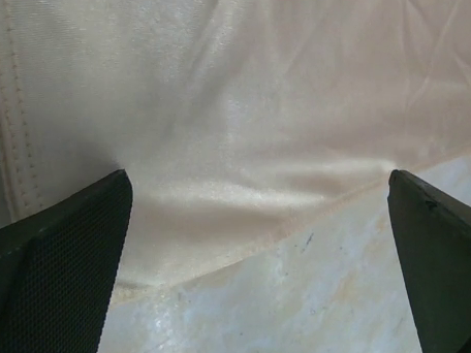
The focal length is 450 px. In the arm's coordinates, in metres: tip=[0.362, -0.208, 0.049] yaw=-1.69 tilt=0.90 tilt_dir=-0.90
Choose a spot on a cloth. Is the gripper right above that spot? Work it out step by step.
Cloth: at (271, 37)
Going straight down, the gripper lands at: (201, 157)
Offset right in the image ≈ 0.034 m
Offset up in the image ≈ 0.043 m
Image right, in the arm's axes = (cos(yaw), sin(yaw)) = (cos(-1.69), sin(-1.69)) = (-0.119, -0.993)
Image up, in the arm's axes = (-sin(yaw), cos(yaw)) = (0.993, -0.119)
Move = offset right · image right + offset up · image up = 0.034 · (-0.119, -0.993) + 0.043 · (0.993, -0.119) = (0.039, -0.039) m
New position = tip + move = (0.362, -0.208) + (0.039, -0.039) = (0.401, -0.247) m
Length of the move = √(0.039² + (-0.039)²) = 0.055 m
Lined up (within 0.02 m)? 0.055 ≥ 0.02, so no
